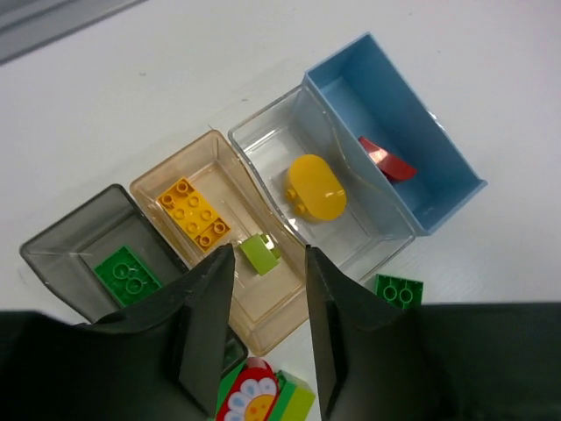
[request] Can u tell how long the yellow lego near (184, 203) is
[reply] Roughly 6.2 cm.
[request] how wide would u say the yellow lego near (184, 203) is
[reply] 3.1 cm wide.
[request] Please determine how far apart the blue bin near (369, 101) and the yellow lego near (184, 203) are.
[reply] 21.0 cm
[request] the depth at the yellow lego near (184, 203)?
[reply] That's 29.7 cm.
